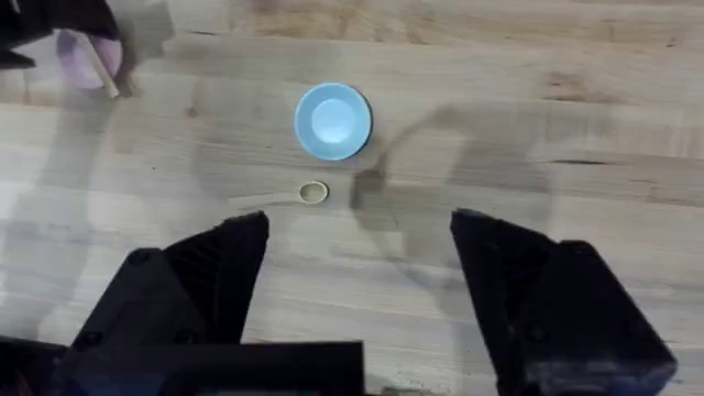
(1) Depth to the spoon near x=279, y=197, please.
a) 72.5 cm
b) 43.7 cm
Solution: b)
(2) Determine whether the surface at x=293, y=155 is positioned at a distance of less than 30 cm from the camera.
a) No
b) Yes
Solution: a)
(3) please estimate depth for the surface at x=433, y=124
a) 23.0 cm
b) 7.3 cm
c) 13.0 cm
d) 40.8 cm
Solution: d)
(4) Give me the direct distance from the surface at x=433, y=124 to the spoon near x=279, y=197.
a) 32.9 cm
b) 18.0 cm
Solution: b)
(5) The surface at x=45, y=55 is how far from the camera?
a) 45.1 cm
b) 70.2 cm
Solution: a)
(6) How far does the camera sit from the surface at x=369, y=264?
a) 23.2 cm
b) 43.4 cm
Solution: b)
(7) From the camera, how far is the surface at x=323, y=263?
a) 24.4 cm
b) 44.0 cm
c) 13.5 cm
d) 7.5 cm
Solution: b)
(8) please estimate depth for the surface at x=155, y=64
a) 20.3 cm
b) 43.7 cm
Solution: b)
